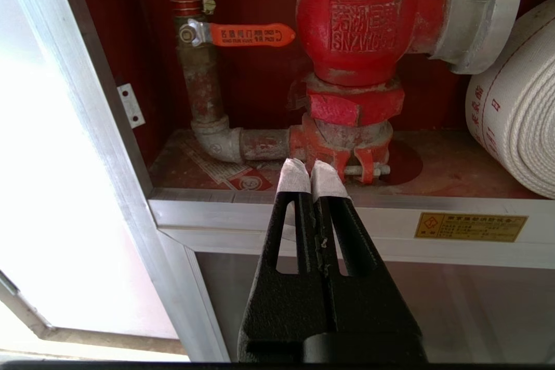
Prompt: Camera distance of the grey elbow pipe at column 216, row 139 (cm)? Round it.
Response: Measured from the camera, the grey elbow pipe at column 216, row 139 is 37 centimeters away.

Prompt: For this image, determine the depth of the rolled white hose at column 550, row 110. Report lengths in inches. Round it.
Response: The distance between the lens and the rolled white hose at column 550, row 110 is 11 inches.

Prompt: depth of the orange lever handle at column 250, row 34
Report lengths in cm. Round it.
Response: Relative to the camera, the orange lever handle at column 250, row 34 sits at a depth of 27 centimeters.

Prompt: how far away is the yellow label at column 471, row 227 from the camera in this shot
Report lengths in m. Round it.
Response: In this image, the depth of the yellow label at column 471, row 227 is roughly 0.31 meters.

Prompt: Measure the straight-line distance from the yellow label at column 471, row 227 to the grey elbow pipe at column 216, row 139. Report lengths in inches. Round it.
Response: As the crow flies, the yellow label at column 471, row 227 to the grey elbow pipe at column 216, row 139 is 11 inches.

